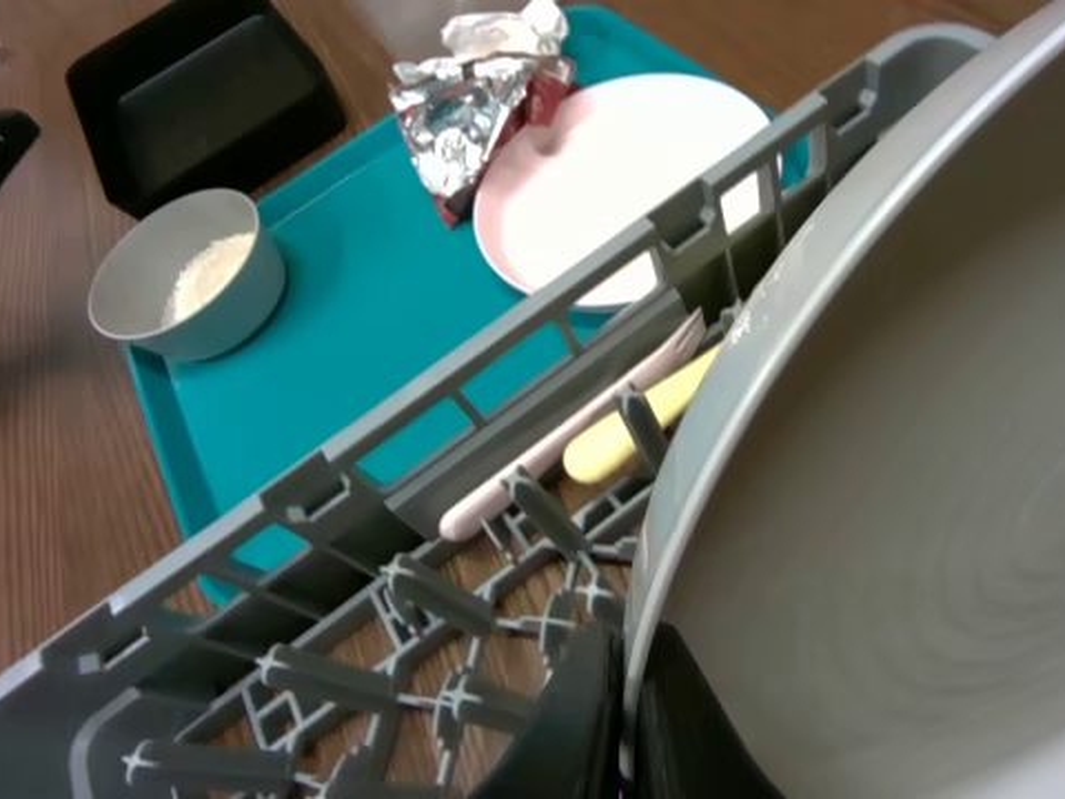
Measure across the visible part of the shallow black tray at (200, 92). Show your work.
Actual size ~ 19.7 cm
Edge pixels: (96, 165), (302, 42)
Size in the image = sqrt((302 - 96)**2 + (165 - 42)**2) = 240 px
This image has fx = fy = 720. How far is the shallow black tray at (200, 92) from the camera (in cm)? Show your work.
Depth = focal length * actual size / size in the image = 720 * 19.7 / 240 = 59.1 cm
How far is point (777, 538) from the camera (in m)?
0.116
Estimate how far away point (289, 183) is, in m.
0.519
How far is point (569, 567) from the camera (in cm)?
31.8
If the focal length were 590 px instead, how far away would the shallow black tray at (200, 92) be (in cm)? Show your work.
Depth = focal length * actual size / size in the image = 590 * 19.7 / 240 = 48.4 cm
